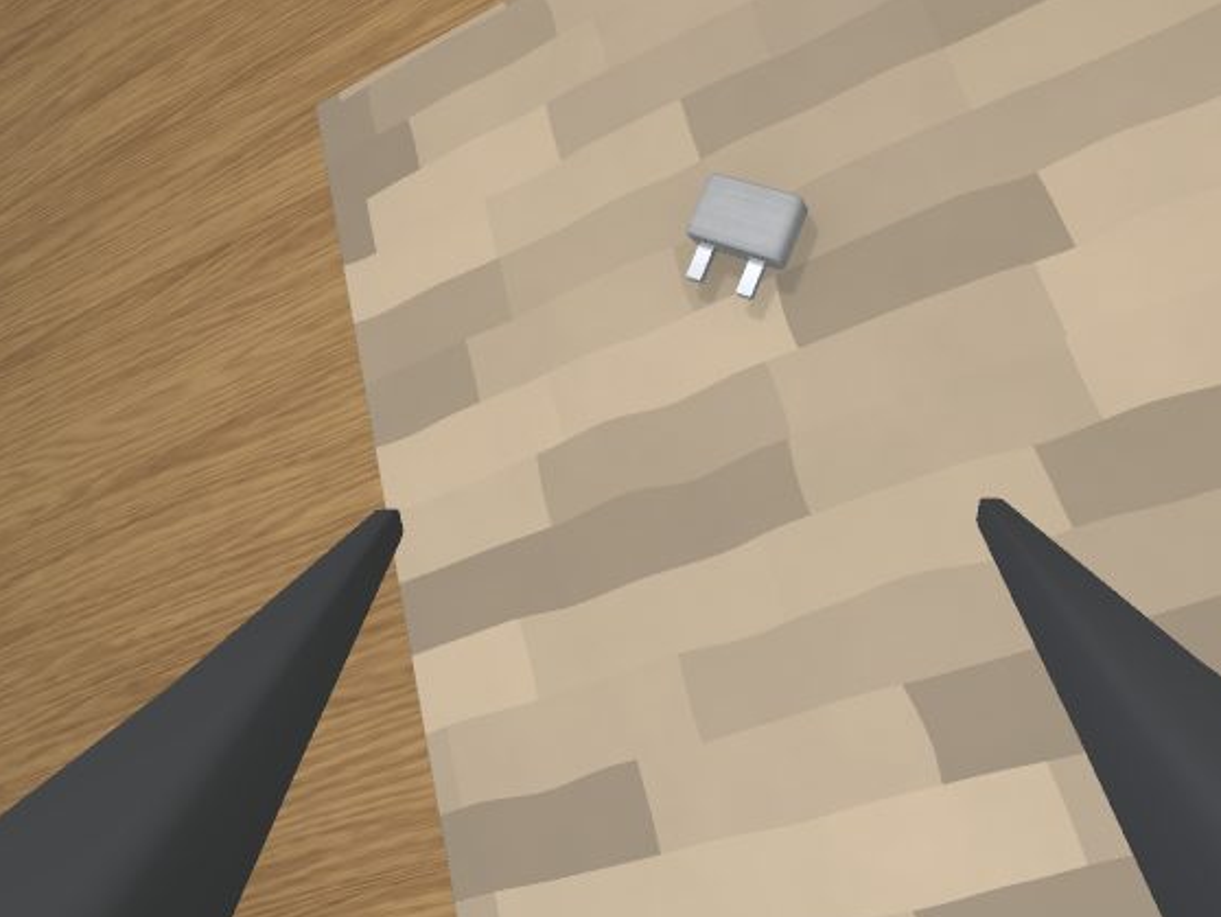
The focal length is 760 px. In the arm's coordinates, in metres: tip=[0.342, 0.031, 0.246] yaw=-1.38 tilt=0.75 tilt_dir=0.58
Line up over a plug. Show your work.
Plug: pixel (745, 228)
Where the gripper would land, going straight down: (836, 526)
Gap right in the picture: about -0.025 m
Gap up in the picture: about 0.111 m
Picture right, in the arm's axes = (cos(yaw), sin(yaw)) = (cos(-1.38), sin(-1.38)) = (0.190, -0.982)
Picture up, in the arm's axes = (-sin(yaw), cos(yaw)) = (0.982, 0.190)
Move = gap right * picture right + gap up * picture up = -0.025 * (0.190, -0.982) + 0.111 * (0.982, 0.190) = (0.104, 0.046) m
Goal = tip + move = (0.342, 0.031) + (0.104, 0.046) = (0.446, 0.077) m
Distance to move = sqrt(0.104^2 + 0.046^2) = 0.114 m
Lined up before moving (within 0.02 m)? 0.114 >= 0.02, so no
